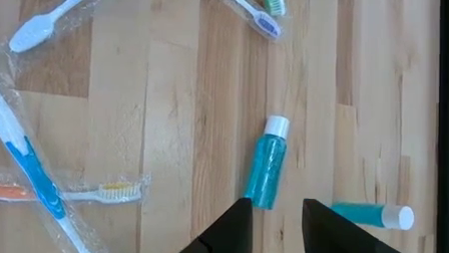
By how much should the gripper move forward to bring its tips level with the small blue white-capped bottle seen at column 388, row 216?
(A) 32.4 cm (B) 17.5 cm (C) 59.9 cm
(B)
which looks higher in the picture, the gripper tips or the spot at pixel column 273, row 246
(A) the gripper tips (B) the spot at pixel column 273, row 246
(A)
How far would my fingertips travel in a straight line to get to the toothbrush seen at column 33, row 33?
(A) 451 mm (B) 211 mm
(B)
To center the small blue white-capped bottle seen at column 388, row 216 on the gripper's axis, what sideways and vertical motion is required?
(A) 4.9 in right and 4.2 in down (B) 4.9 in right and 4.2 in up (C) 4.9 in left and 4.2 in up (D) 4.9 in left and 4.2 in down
(A)
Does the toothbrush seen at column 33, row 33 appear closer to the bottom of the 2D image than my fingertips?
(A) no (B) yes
(A)
